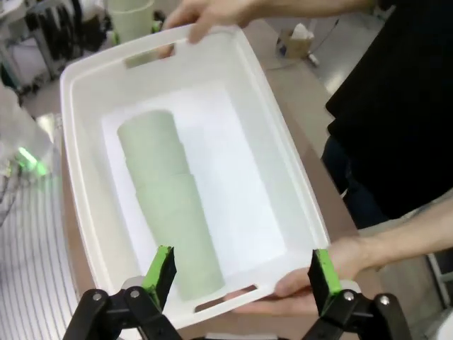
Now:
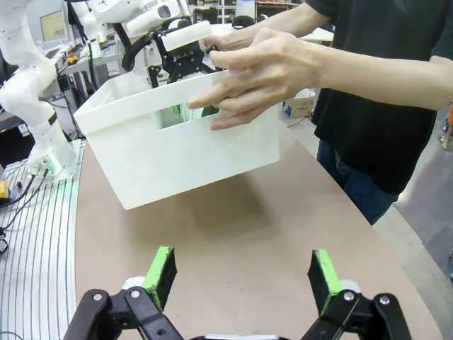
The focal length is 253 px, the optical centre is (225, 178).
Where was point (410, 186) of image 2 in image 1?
hidden
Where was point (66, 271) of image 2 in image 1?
[68, 295]
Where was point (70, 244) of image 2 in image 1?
[65, 262]
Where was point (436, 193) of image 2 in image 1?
hidden
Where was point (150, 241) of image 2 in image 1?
hidden
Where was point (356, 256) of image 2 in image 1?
hidden
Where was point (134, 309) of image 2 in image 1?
on the gripper
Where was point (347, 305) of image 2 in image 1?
on the gripper
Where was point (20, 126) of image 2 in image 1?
out of view
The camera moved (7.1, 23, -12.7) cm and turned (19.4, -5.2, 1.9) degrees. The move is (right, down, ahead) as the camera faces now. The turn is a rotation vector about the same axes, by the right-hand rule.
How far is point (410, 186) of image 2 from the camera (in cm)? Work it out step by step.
Match in image 1: hidden, so can't triangulate
Depth ≈ 179.9 cm
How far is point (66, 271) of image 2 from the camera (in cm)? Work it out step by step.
Match in image 1: (68, 295)
Lens distortion: too large to triangulate
Depth ≈ 54.9 cm
